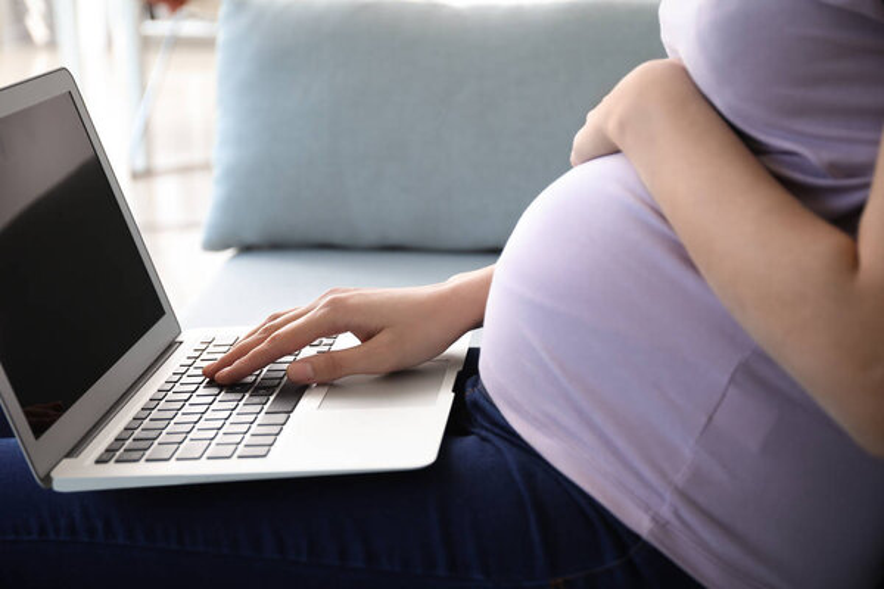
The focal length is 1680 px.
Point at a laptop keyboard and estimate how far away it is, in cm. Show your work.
Location: (211, 411)
Edges: (96, 461), (332, 343)
Apparent size = √((332 − 96)² + (461 − 343)²) = 264 px
Physical size ≈ 16.5 cm
Depth = focal length × physical size / apparent size = 1680 × 16.5 / 264 = 105.0 cm
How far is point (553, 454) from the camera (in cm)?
98.1
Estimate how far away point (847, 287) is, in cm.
85.7
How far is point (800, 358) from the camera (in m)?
0.870
